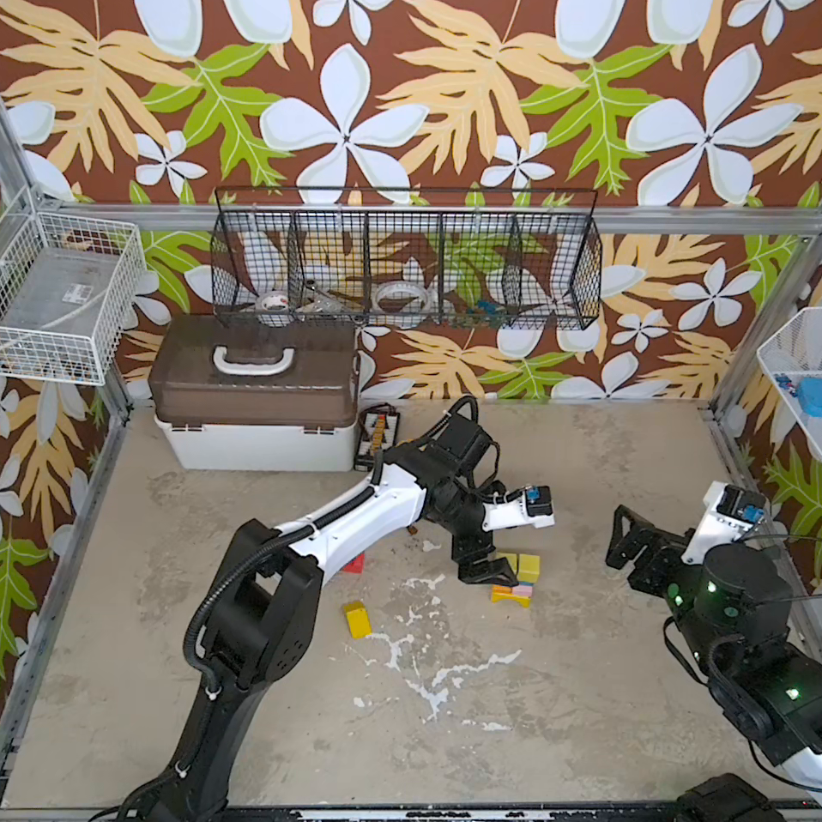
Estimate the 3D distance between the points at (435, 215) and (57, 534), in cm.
79.8
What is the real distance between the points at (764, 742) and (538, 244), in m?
0.730
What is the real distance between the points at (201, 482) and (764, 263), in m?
1.016
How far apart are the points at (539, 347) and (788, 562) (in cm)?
56.3
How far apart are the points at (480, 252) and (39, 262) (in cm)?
65.8
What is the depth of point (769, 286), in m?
1.063
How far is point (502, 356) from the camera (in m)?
1.179
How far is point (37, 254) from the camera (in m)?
0.927
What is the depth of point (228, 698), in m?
0.588
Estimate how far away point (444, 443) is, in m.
0.776
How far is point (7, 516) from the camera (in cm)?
90.7
